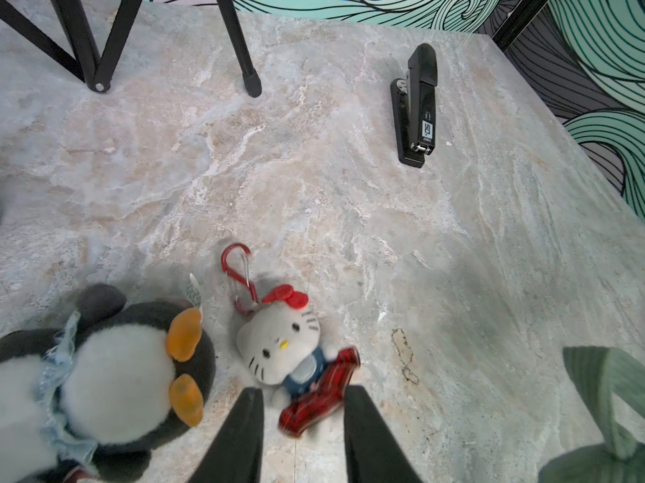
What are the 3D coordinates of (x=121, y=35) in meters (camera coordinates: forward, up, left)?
(0.211, 0.157, 0.164)

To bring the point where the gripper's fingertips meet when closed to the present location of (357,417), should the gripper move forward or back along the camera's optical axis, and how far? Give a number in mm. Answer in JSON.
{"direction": "back", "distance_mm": 18}

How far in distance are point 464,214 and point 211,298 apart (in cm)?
30.8

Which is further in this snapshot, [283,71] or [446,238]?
[283,71]

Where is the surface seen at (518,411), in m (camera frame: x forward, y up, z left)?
(0.259, -0.146, -0.178)

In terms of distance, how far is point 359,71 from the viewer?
0.408 metres

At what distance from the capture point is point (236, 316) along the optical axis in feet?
0.684

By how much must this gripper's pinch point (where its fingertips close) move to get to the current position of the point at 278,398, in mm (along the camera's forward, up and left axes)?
(99, -55, 26)

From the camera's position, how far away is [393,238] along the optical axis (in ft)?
0.973

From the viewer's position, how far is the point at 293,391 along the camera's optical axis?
18.0cm

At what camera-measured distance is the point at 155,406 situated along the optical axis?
123 millimetres

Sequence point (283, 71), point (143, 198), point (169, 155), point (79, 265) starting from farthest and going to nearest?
point (283, 71) > point (169, 155) > point (143, 198) > point (79, 265)

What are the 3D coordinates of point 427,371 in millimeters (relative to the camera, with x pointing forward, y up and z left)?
(245, -108, -91)

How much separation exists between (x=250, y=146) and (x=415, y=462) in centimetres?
30.1

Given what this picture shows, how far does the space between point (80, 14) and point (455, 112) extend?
0.467 meters

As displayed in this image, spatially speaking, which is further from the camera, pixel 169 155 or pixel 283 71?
pixel 283 71

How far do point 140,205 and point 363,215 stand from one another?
0.211 meters

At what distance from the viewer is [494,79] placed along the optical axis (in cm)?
54.1

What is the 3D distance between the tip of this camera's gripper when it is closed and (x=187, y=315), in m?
0.084

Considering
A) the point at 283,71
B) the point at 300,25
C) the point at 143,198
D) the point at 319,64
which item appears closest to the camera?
the point at 143,198

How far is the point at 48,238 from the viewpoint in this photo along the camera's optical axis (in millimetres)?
186

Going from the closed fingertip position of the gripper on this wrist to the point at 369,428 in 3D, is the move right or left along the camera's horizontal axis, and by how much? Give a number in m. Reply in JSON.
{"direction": "right", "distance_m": 0.019}

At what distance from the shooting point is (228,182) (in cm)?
25.7

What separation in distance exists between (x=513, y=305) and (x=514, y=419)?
0.357 feet

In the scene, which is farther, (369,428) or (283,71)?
(283,71)

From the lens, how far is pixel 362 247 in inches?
10.95

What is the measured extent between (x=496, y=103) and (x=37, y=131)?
0.633m
